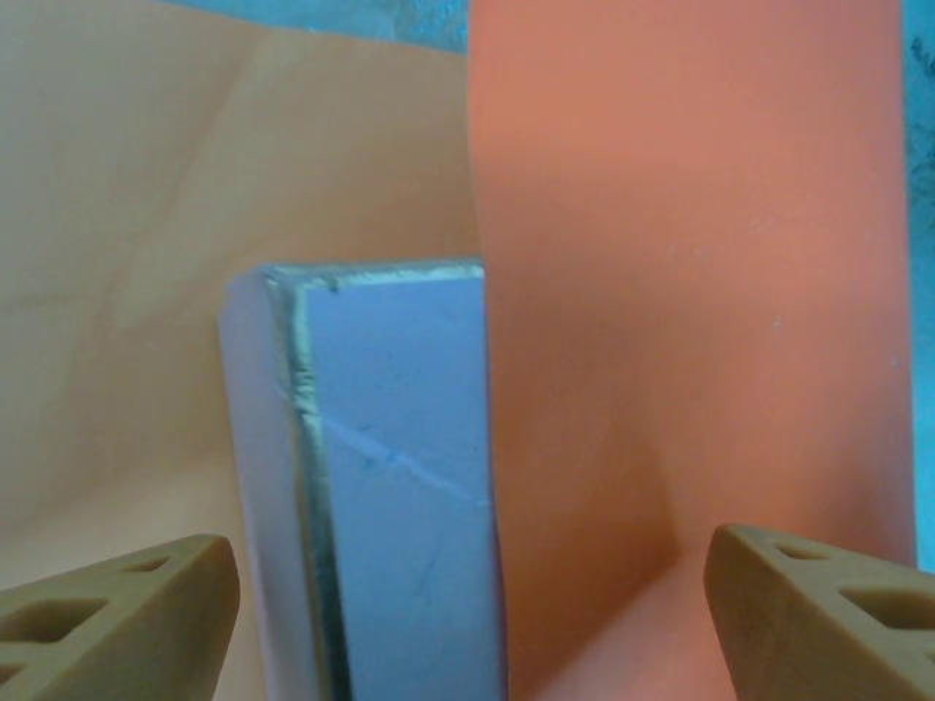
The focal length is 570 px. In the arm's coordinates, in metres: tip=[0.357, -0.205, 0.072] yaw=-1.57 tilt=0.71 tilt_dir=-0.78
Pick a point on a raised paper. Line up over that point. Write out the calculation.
Raised paper: at (685, 291)
Going straight down, the gripper lands at: (466, 554)
Gap right in the image ≈ 0.044 m
Gap up in the image ≈ 0.046 m
Image right, in the arm's axes = (cos(yaw), sin(yaw)) = (cos(-1.57), sin(-1.57)) = (0.001, -1.000)
Image up, in the arm's axes = (-sin(yaw), cos(yaw)) = (1.000, 0.001)
Move = gap right × image right + gap up × image up = 0.044 × (0.001, -1.000) + 0.046 × (1.000, 0.001) = (0.046, -0.044) m
Target = tip + move = (0.357, -0.205) + (0.046, -0.044) = (0.403, -0.249) m
Distance to move = √(0.046² + (-0.044)²) = 0.064 m
Already lined up (within 0.02 m)? 0.064 ≥ 0.02, so no
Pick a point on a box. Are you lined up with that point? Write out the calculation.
Box: at (387, 482)
Going straight down, the gripper lands at: (466, 554)
Gap right in the image ≈ -0.021 m
Gap up in the image ≈ 0.017 m
Image right, in the arm's axes = (cos(yaw), sin(yaw)) = (cos(-1.57), sin(-1.57)) = (0.001, -1.000)
Image up, in the arm's axes = (-sin(yaw), cos(yaw)) = (1.000, 0.001)
Move = gap right × image right + gap up × image up = -0.021 × (0.001, -1.000) + 0.017 × (1.000, 0.001) = (0.017, 0.021) m
Target = tip + move = (0.357, -0.205) + (0.017, 0.021) = (0.374, -0.184) m
Distance to move = √(0.017² + 0.021²) = 0.027 m
Lined up (within 0.02 m)? 0.027 ≥ 0.02, so no
